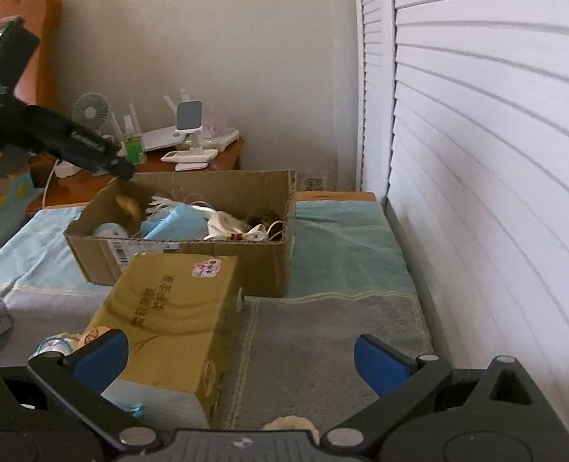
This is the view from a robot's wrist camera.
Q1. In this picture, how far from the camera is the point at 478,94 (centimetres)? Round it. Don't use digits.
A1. Twenty-one centimetres

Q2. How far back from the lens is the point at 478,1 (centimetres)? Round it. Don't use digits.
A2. Eighteen centimetres

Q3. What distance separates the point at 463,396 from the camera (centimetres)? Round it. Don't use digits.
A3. Eight centimetres

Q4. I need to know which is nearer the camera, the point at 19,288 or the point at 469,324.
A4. The point at 469,324

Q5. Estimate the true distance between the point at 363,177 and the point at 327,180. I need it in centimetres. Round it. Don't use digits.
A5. Fourteen centimetres

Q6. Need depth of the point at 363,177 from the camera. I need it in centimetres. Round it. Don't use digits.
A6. Ninety-six centimetres

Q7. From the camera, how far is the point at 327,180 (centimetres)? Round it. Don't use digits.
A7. One hundred seven centimetres

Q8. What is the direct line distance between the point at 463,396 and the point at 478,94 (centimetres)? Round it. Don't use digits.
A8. Twenty-two centimetres

